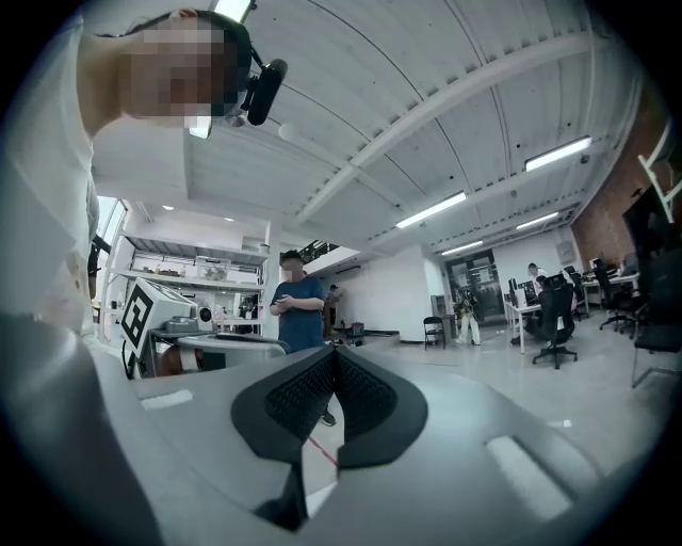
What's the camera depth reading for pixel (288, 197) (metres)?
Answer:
Approximately 2.54 m
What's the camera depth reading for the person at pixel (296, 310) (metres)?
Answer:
Approximately 1.49 m
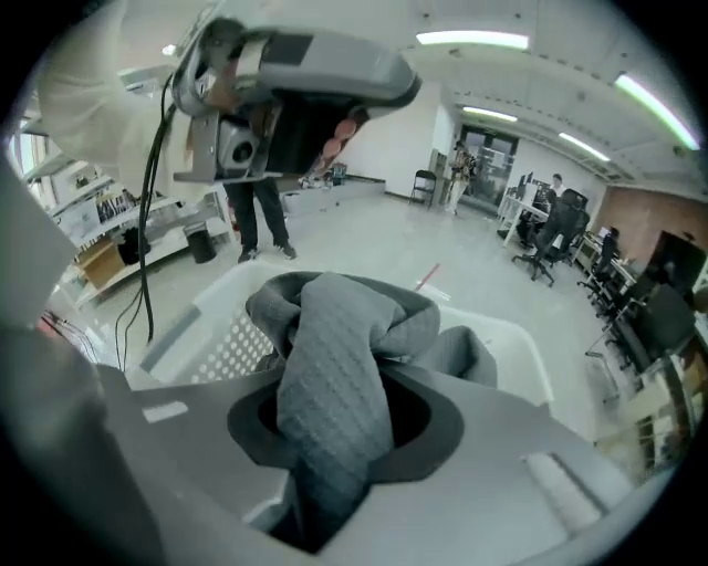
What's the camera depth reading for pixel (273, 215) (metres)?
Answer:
Approximately 1.27 m
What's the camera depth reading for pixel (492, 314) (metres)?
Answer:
Approximately 1.06 m
